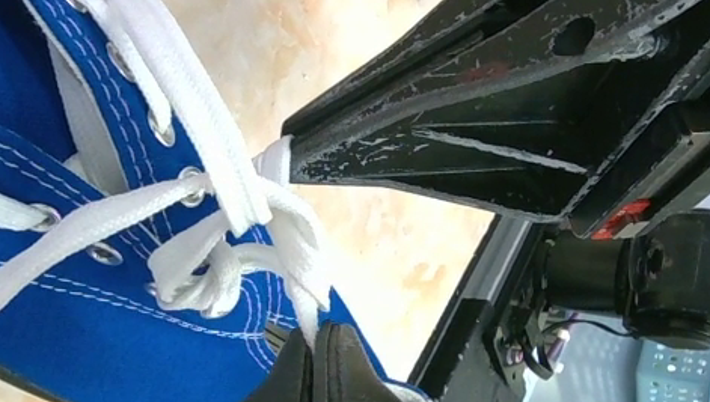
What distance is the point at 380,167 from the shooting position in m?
0.180

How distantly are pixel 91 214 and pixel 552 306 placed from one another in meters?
0.426

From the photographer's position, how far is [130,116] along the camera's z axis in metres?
0.141

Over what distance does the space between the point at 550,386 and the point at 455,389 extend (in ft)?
0.624

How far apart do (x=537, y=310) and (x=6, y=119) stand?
0.416 m

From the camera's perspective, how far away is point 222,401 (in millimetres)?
202

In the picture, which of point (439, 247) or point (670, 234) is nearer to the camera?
point (439, 247)

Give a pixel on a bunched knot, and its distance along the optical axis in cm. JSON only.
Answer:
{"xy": [237, 255], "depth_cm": 15.4}

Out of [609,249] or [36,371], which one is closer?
[36,371]

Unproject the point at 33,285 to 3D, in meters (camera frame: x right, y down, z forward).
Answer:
(-0.077, 0.020, 0.152)

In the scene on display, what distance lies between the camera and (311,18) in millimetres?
275

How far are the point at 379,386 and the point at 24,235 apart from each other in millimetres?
91

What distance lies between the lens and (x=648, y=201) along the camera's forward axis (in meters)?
0.174

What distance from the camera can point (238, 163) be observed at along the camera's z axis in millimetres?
126

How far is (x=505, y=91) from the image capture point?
6.38 inches

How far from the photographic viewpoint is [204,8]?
0.745ft

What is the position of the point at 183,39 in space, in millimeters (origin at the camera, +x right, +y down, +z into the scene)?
(-34, -32, 131)

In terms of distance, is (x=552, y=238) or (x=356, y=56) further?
(x=552, y=238)
